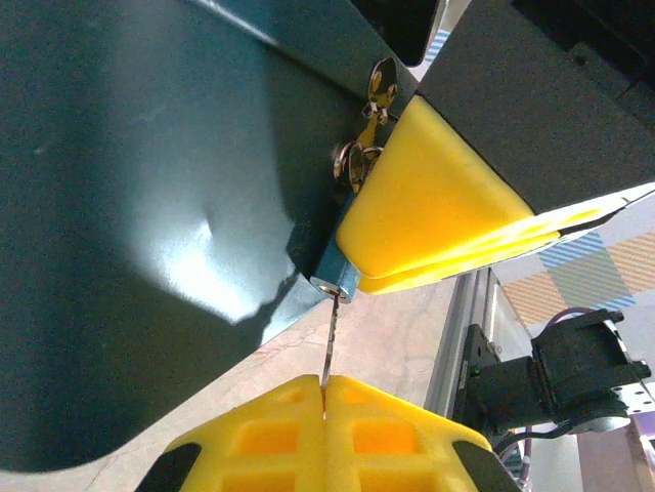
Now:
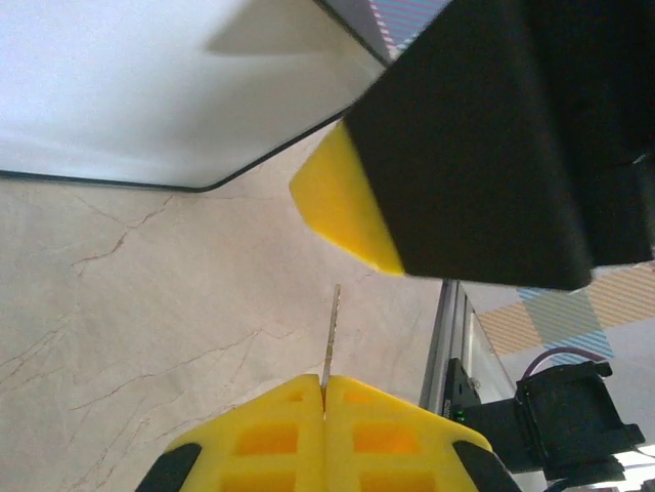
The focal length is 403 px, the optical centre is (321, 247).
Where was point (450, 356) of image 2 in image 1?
[471, 321]
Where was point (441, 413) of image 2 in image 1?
[459, 371]
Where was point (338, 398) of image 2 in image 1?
on the gripper
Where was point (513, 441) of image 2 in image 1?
[526, 392]
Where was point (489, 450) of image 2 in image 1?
on the gripper
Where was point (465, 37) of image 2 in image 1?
moved
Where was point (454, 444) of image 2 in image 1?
on the gripper
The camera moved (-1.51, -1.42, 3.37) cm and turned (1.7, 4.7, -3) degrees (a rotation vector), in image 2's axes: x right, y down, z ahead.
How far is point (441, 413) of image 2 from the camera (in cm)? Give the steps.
Match in image 1: (459, 371)
Lens distortion: small
Corrected for the turn = (459, 371) rotated by (-1.7, -4.7, 3) degrees = (417, 387)
Parallax in y = 387 - 413 = -26 px
Pixels from centre = 387 - 247 = 140 px
Depth = (focal length × move down - pixels from centre × move ahead) / parallax = (403 × (-1.42) - 140 × 3.37) / (-26) = (-572.26 - 471.8) / (-26) = -1044.06 / (-26) = 40.2 cm
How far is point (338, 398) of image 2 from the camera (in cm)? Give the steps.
Match in image 1: it moves with the camera, so can't triangulate
Depth ≈ 7.8 cm
